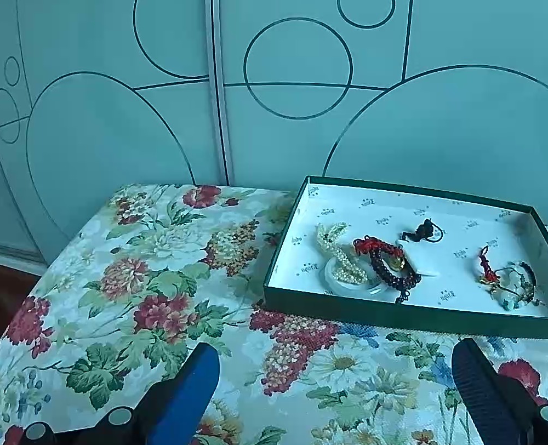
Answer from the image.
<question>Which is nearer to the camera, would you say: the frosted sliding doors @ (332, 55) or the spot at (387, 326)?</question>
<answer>the spot at (387, 326)</answer>
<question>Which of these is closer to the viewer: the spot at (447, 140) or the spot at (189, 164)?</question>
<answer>the spot at (447, 140)</answer>
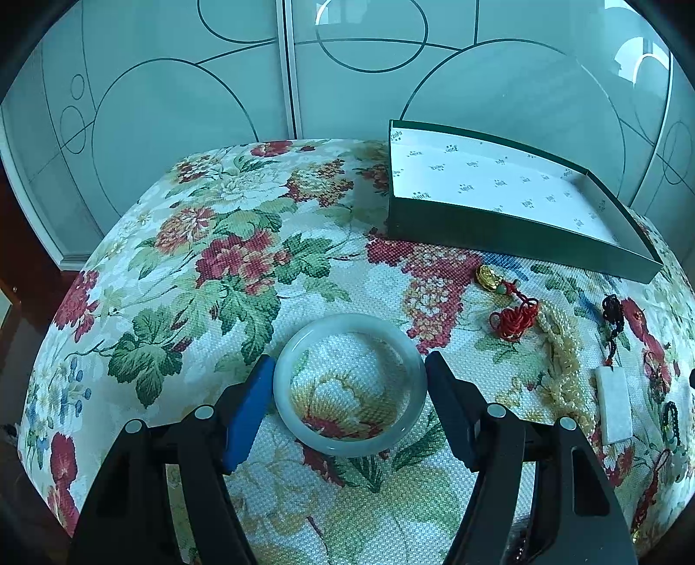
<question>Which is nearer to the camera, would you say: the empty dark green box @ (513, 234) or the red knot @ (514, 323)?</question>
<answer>the red knot</answer>
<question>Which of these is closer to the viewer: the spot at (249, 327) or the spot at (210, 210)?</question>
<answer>the spot at (249, 327)</answer>
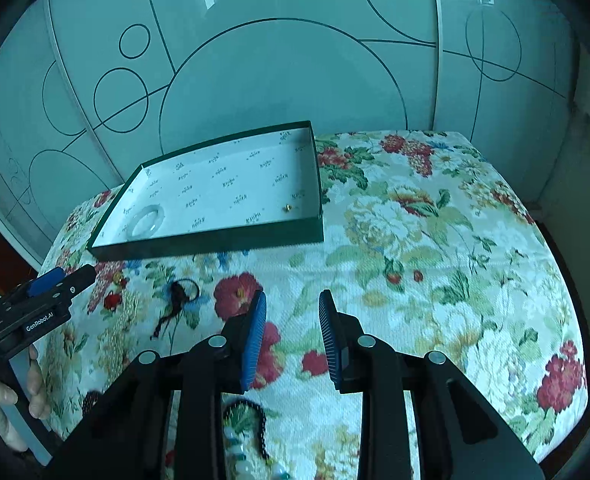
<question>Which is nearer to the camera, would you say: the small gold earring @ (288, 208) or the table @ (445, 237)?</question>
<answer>the table</answer>
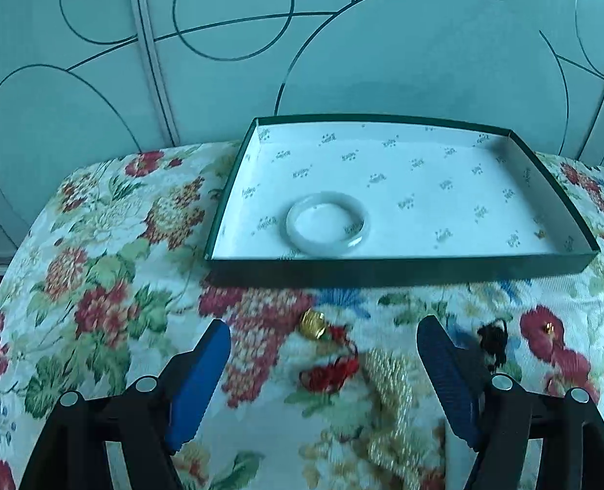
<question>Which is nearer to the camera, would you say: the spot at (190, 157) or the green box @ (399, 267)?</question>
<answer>the green box @ (399, 267)</answer>
